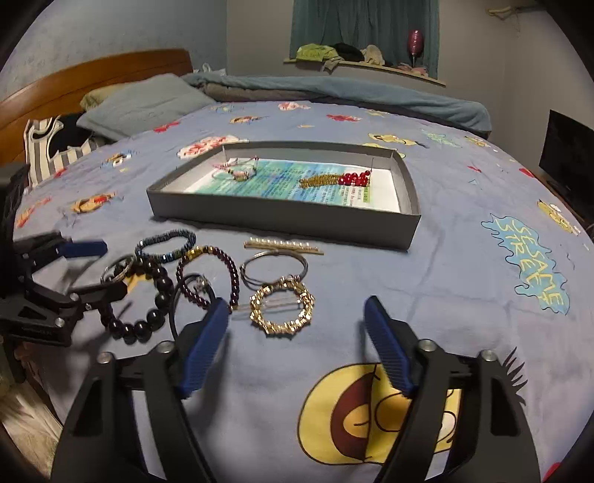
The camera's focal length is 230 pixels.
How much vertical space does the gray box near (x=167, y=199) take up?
32 mm

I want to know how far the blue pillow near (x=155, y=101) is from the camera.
770 mm

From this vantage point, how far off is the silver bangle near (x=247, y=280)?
160 mm

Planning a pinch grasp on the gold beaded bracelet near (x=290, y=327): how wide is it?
38 mm

